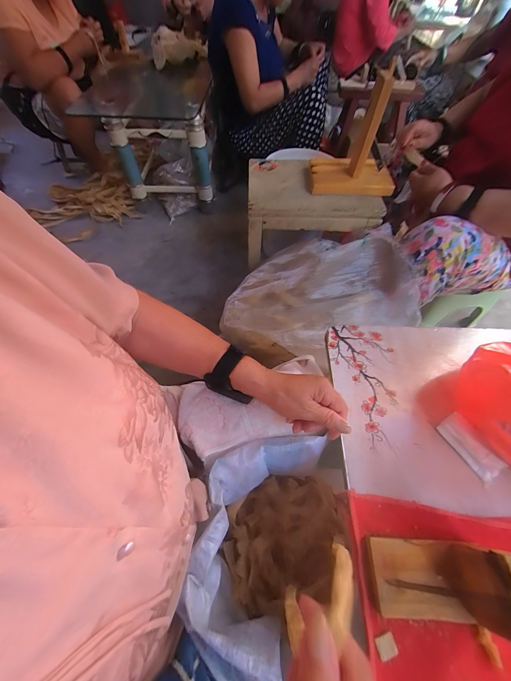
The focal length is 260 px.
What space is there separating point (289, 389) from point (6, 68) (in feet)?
6.536

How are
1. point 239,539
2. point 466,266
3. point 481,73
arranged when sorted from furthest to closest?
point 481,73
point 466,266
point 239,539

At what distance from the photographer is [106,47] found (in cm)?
124.3

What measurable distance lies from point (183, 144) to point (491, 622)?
64.36 inches

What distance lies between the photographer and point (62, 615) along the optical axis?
137 mm

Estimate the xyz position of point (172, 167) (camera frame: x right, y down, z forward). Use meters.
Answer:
(-0.420, -0.870, 1.290)

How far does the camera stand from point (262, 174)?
76.6 centimetres

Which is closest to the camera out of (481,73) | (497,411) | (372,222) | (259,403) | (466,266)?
(497,411)

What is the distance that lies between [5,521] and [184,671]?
294mm

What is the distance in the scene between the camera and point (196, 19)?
61.19 inches

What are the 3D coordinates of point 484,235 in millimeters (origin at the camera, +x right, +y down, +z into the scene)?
(544, -248, 608)

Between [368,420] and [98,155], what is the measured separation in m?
1.812

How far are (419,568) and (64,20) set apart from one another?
2340 millimetres

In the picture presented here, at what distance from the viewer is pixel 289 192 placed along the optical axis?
2.302 ft

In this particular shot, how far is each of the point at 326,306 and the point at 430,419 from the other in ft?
1.225

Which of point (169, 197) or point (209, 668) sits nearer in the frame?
point (209, 668)

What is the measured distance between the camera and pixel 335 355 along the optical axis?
0.412 meters

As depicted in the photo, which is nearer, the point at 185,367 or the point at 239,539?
the point at 185,367

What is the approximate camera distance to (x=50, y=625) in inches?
5.18

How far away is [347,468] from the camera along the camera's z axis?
321mm

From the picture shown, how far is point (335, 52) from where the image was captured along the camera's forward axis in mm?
1915

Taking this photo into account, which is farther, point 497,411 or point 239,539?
point 239,539

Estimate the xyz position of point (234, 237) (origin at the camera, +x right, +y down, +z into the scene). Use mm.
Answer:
(-107, -522, 1296)
